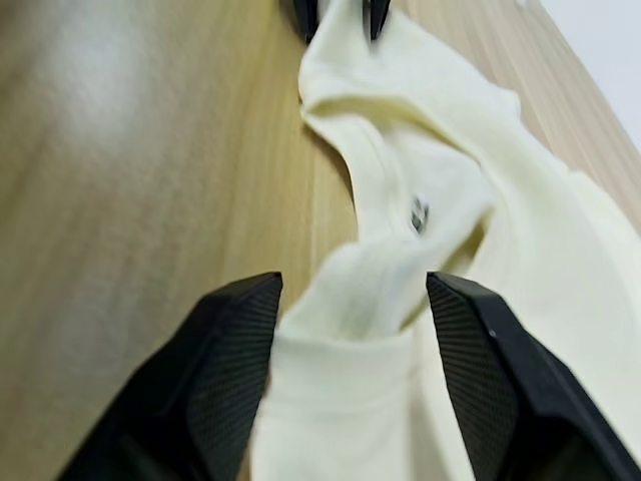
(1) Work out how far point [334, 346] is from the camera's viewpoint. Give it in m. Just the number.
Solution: 0.100
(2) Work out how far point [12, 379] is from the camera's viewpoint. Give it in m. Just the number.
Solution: 0.078
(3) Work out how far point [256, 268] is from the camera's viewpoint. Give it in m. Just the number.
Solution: 0.118
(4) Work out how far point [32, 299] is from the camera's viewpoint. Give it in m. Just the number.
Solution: 0.087
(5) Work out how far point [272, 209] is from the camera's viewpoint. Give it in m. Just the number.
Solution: 0.138
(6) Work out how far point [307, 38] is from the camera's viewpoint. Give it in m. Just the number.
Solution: 0.206
